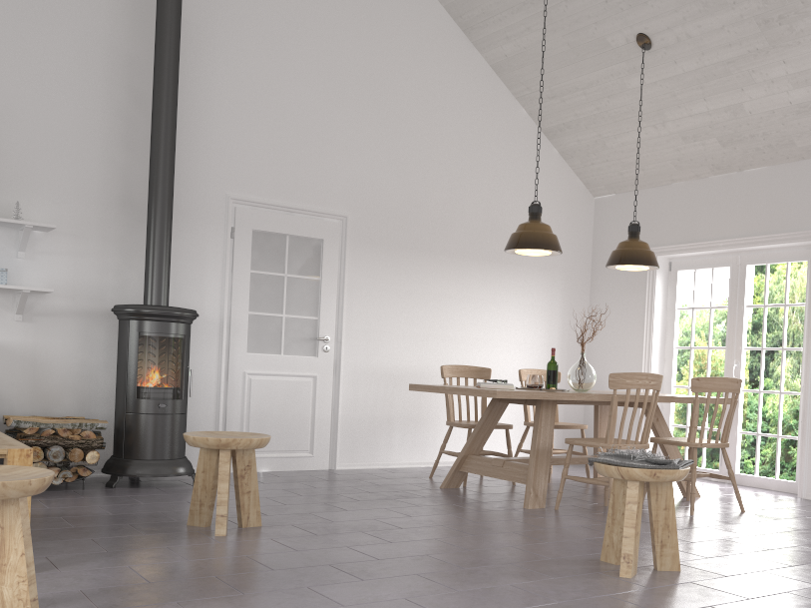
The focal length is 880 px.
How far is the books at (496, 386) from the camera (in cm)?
603.1
